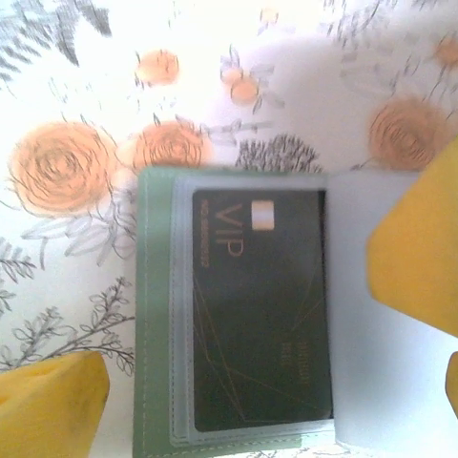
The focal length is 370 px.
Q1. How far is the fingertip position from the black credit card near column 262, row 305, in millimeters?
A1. 43

